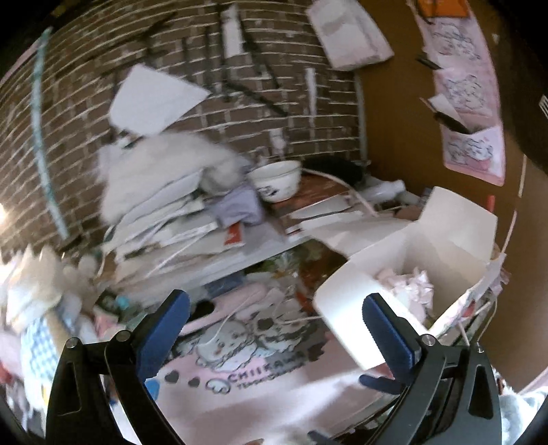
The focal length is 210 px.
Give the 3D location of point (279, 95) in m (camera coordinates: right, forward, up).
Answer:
(0.020, 0.593, 0.460)

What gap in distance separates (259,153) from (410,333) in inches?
26.63

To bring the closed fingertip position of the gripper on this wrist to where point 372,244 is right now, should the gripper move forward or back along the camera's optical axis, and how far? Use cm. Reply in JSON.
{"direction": "forward", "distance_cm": 13.7}

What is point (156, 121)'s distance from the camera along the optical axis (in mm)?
493

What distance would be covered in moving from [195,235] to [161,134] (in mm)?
299

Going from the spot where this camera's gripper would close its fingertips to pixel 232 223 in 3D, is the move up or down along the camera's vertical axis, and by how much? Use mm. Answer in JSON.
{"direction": "up", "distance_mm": 55}

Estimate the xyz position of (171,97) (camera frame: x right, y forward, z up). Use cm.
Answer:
(-30.6, 48.0, 40.6)

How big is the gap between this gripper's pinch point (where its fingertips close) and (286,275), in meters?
0.30

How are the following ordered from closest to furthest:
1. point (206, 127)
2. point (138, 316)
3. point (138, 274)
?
point (138, 316), point (138, 274), point (206, 127)

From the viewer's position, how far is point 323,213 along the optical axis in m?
0.42

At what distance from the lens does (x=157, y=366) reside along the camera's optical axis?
6.8 centimetres

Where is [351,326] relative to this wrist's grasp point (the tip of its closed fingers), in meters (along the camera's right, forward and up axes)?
(0.076, 0.053, -0.057)

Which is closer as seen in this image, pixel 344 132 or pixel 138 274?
pixel 138 274

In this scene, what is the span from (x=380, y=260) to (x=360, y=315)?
12.9 cm

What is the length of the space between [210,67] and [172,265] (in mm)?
585

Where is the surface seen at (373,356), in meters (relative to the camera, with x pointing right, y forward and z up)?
(0.086, 0.145, -0.106)

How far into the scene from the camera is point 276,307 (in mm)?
374

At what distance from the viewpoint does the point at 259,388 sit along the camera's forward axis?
24.4 centimetres

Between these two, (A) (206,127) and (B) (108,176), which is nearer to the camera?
(B) (108,176)

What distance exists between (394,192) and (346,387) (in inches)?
19.22

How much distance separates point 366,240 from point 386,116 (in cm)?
55.3

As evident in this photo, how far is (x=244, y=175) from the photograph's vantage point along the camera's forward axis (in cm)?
49.5

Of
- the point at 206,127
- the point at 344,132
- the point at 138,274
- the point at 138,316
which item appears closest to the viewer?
the point at 138,316

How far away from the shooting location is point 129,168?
15.52 inches

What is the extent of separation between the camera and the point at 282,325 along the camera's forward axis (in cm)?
34.3

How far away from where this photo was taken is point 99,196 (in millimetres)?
515

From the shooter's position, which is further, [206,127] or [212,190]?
[206,127]
